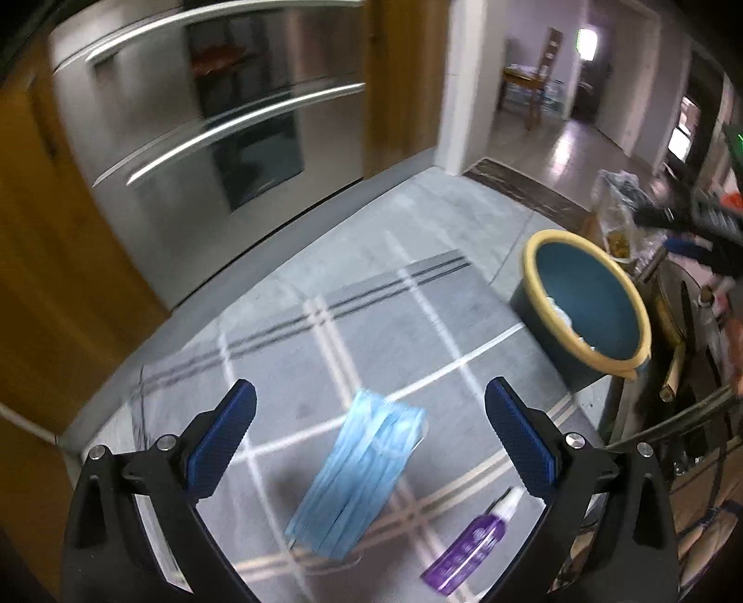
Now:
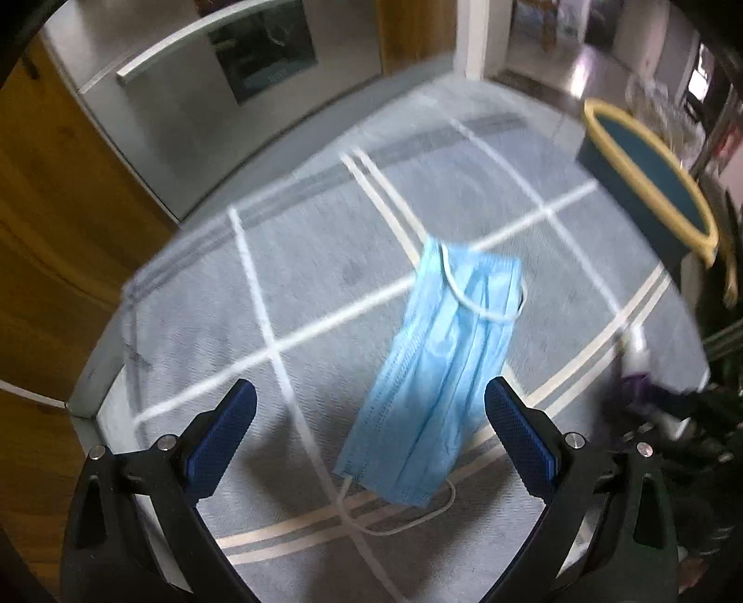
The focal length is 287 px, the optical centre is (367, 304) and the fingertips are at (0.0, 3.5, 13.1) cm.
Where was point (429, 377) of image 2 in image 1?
[346, 485]
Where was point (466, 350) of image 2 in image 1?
[372, 471]
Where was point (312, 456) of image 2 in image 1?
[270, 523]
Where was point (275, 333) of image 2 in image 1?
[250, 443]
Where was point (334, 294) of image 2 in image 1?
[291, 423]
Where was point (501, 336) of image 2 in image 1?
[397, 464]
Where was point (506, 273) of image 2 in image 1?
[409, 421]
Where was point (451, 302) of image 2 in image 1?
[367, 439]
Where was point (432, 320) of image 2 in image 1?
[352, 449]
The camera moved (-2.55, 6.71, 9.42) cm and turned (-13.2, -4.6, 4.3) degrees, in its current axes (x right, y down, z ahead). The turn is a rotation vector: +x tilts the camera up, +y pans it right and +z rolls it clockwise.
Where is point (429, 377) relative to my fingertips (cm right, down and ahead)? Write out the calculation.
Match in image 1: (346, 485)
Lens distortion: too large to triangulate
Estimated depth: about 16.0 cm
Right of the camera: about 3.6 cm
Down from the camera: about 4.3 cm
From the fingertips = (right, down, depth) - fingertips = (3.6, 4.3, 16.0) - (0.0, 3.5, 13.1) = (3.6, 0.8, 2.9) cm
Between the fingers? no
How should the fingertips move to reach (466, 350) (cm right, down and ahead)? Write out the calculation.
Match in image 1: (372, 471)
Lens distortion: noticeable, but triangulation still works here
Without the rotation = (372, 471) rotated by (13.2, 4.6, -4.3) degrees = (403, 391)
Shift in x = 403 - 466 = -63 px
Pixels from centre = 403 - 367 = 36 px
Depth = (focal length * move right - pixels from centre * move ahead) / shift = (287 * (-2.55) - 36 * 9.42) / (-63) = (-731.85 - 339.12) / (-63) = -1070.97 / (-63) = 17.0 cm
Right of the camera: about 6.1 cm
Down from the camera: about 2.9 cm
From the fingertips = (right, down, depth) - fingertips = (6.1, 2.9, 17.0) - (0.0, 3.5, 13.1) = (6.1, -0.6, 3.9) cm
Between the fingers? no
